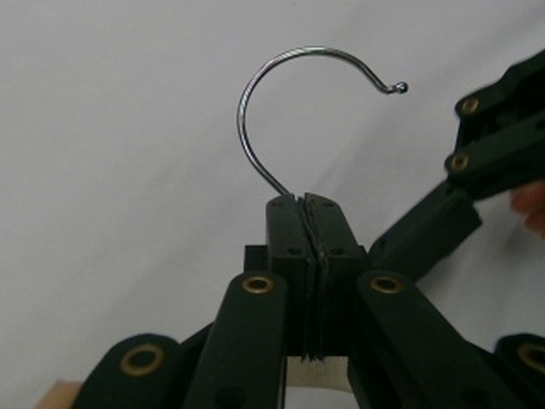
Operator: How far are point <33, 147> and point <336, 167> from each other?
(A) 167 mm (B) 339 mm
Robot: (A) 167 mm
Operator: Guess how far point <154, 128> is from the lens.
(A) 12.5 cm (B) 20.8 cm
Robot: (B) 20.8 cm
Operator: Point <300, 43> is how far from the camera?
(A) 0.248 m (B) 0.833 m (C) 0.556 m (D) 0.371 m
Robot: (A) 0.248 m
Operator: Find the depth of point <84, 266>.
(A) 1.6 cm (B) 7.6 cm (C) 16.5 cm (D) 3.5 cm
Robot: (C) 16.5 cm
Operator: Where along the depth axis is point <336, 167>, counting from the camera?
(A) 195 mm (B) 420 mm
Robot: (A) 195 mm
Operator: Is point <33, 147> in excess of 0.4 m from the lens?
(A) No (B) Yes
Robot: (A) No
